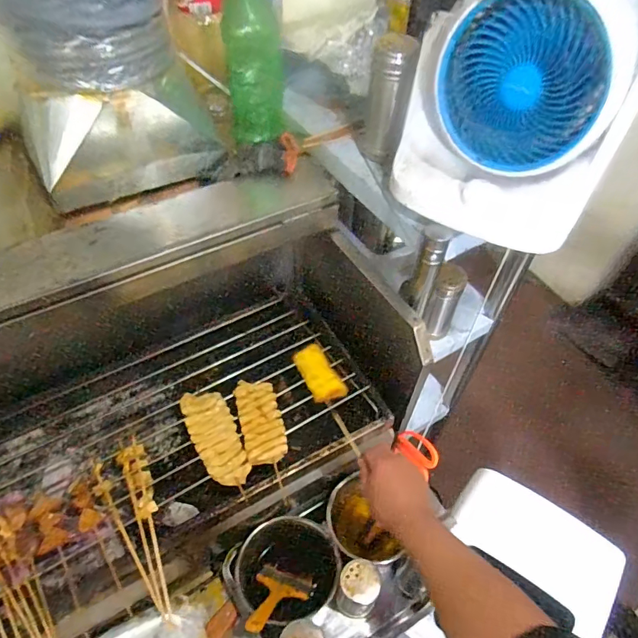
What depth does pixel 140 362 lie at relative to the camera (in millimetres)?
859

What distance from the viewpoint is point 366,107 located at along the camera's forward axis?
2.422ft

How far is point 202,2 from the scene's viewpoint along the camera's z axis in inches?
31.42

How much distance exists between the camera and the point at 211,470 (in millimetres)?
666

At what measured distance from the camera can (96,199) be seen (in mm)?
763

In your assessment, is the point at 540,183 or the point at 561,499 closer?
the point at 540,183

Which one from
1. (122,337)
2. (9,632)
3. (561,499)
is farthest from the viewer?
(561,499)

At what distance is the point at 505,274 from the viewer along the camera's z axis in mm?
890

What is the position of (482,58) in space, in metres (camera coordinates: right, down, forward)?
(0.180, -0.275, 0.541)

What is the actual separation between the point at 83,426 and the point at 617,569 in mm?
1070

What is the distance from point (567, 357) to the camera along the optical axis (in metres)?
2.350

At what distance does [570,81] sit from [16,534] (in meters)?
0.874

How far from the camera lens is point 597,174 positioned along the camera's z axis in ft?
1.882

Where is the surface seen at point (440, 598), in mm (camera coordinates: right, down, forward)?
(129, 297, 444)

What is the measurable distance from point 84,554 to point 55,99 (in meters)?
0.616

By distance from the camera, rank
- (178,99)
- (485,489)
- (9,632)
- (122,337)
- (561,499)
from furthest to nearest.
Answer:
(561,499) → (485,489) → (122,337) → (178,99) → (9,632)

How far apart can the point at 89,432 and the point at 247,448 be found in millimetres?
324

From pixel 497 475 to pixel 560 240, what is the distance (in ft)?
1.822

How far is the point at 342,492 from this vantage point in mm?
799

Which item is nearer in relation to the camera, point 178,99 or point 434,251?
point 434,251

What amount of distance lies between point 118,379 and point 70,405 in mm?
88

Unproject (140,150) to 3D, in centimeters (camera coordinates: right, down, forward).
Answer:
(-25.7, -23.8, 74.7)

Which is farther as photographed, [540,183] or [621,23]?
[540,183]
